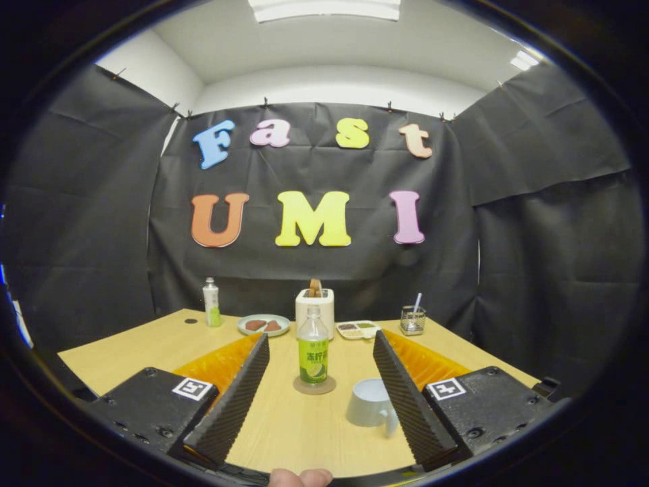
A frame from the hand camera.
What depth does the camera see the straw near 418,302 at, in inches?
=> Depth: 29.0 in.
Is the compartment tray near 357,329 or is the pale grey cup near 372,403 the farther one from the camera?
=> The compartment tray is deeper.
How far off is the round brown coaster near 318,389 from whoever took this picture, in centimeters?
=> Depth: 36.3 cm.
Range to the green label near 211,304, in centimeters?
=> Its depth is about 70.8 cm.
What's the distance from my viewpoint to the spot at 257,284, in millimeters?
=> It's 952 mm away.
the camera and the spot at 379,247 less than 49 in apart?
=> Yep.
